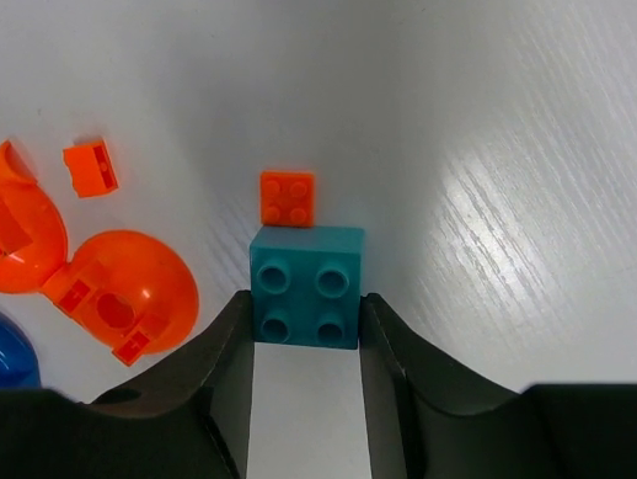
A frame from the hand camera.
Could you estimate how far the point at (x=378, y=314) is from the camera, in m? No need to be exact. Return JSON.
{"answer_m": 0.12}

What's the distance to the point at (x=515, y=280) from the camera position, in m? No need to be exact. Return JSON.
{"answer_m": 0.15}

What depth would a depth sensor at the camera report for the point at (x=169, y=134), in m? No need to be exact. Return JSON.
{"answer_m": 0.15}

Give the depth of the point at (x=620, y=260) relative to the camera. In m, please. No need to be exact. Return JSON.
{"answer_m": 0.14}

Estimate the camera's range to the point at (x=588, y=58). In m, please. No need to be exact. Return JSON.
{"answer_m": 0.12}

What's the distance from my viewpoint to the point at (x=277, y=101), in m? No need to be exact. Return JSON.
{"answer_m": 0.14}

